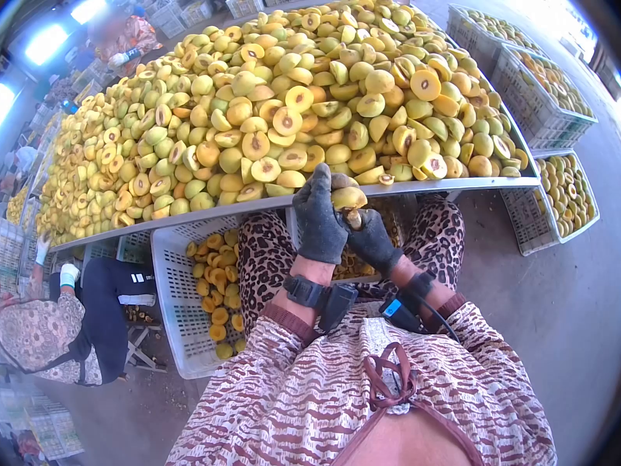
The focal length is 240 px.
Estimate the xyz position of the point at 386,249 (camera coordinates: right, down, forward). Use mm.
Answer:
(120, 26, 366)

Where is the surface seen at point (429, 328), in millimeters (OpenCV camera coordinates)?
(186, 145, 315)

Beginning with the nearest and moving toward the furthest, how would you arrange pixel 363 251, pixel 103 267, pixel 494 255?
pixel 363 251 < pixel 103 267 < pixel 494 255

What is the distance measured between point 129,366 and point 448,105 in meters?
1.562

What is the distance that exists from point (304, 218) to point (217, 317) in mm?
673

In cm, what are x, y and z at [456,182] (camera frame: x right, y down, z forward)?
(30.8, -10.7, 42.5)

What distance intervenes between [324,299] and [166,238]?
2.277 feet

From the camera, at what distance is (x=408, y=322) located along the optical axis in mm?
340

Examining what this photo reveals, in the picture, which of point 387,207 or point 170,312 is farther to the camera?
point 387,207

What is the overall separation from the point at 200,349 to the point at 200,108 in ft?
2.494

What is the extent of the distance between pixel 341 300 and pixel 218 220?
0.669m

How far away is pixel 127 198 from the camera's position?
0.538 m

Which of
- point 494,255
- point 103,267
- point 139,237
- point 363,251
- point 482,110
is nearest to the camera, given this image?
point 363,251

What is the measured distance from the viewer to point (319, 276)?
12.94 inches

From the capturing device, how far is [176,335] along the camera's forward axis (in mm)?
610

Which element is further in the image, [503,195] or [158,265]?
[503,195]

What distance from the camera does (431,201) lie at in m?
0.517

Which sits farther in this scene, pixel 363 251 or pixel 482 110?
pixel 482 110

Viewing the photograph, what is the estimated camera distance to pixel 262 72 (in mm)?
504

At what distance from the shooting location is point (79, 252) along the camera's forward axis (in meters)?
0.807

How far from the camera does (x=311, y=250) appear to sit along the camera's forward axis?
0.328 m

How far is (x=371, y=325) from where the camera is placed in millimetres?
308

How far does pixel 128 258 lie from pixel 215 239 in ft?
1.458
